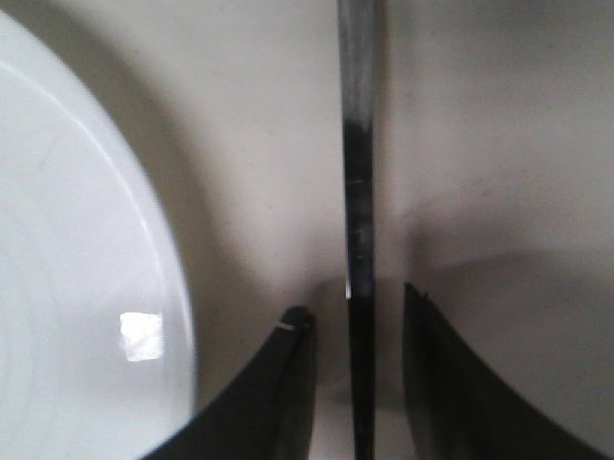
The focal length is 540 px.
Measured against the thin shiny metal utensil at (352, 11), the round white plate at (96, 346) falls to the left in the image.
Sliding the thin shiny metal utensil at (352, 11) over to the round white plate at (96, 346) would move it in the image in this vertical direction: down.
